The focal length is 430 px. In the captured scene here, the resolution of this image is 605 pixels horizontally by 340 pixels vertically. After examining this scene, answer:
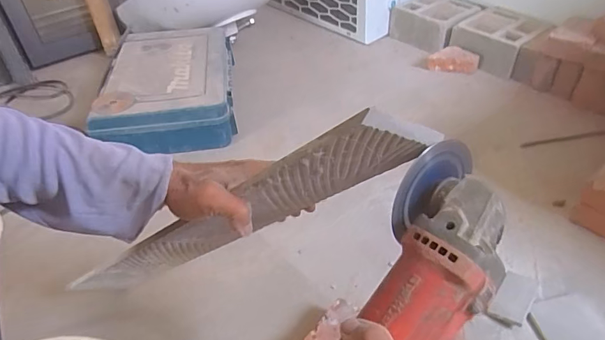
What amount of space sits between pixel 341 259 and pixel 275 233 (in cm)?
12.7

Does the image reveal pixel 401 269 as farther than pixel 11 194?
No

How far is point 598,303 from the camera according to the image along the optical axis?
0.653m

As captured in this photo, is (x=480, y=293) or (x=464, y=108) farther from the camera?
(x=464, y=108)

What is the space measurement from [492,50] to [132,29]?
100.3cm

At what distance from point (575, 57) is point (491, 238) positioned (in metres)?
0.946

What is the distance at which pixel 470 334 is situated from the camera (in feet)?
2.075

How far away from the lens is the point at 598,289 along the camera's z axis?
0.674 m

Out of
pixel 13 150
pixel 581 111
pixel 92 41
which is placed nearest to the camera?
pixel 13 150

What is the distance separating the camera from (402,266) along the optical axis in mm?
320

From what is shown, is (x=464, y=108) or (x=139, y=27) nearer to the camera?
(x=464, y=108)

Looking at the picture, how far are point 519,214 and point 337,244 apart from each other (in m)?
0.353

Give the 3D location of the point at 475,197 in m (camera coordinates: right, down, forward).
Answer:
(0.129, 0.020, 0.320)

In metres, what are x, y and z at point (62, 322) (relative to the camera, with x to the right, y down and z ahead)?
(-0.372, 0.237, 0.674)

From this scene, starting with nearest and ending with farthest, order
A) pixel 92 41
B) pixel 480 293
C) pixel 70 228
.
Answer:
pixel 480 293
pixel 70 228
pixel 92 41

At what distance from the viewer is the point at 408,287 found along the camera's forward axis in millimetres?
306

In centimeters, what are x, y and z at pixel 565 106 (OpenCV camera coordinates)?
(64.7, -15.7, 105.7)

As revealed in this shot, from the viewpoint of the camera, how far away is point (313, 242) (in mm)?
775

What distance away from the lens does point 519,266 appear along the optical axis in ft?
2.349

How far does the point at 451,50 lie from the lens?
48.67 inches

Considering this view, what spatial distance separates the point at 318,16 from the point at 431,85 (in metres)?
0.536

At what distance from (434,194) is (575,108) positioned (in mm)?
912

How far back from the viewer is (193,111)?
0.919 meters
